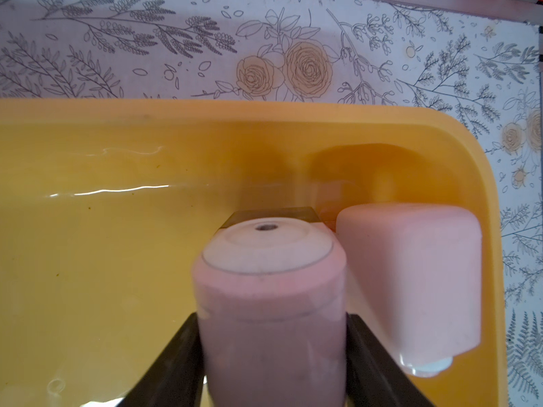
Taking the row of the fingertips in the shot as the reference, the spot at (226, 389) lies below it.
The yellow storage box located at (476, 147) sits 5.2 in from the gripper's fingertips.
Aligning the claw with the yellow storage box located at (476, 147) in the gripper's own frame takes 4.1 in right and 2.3 in up.
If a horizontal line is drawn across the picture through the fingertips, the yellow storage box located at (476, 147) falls above it.
